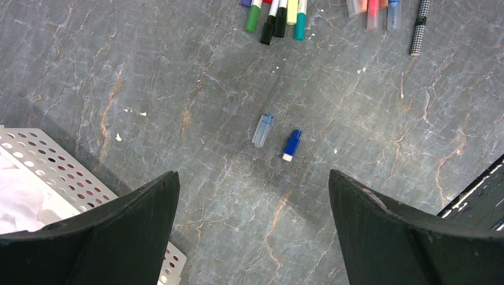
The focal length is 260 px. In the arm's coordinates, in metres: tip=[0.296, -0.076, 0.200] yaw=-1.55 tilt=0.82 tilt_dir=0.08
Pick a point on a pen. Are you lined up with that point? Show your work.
Pen: pixel (421, 22)
Spot straight below the gripper: (262, 147)
Gap right in the picture ≈ 0.196 m
Gap up in the picture ≈ 0.156 m
Picture right, in the arm's axes = (cos(yaw), sin(yaw)) = (cos(-1.55), sin(-1.55)) = (0.021, -1.000)
Picture up, in the arm's axes = (-sin(yaw), cos(yaw)) = (1.000, 0.021)
Move = gap right · picture right + gap up · picture up = 0.196 · (0.021, -1.000) + 0.156 · (1.000, 0.021) = (0.160, -0.193) m
Goal = tip + move = (0.296, -0.076) + (0.160, -0.193) = (0.456, -0.269) m
Distance to move = √(0.160² + (-0.193)²) = 0.251 m
Lined up (within 0.02 m)? 0.251 ≥ 0.02, so no
